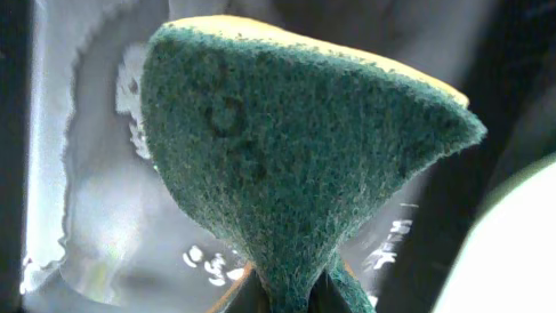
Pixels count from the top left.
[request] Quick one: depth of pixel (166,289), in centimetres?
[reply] 18.3 centimetres.
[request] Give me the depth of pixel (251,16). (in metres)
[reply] 0.142 metres.
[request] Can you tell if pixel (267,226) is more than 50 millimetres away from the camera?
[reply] Yes.
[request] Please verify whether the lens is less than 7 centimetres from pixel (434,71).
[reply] No.
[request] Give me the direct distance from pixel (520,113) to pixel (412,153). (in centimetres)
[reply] 10.5 centimetres.
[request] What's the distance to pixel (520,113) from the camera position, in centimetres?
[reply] 14.7 centimetres.
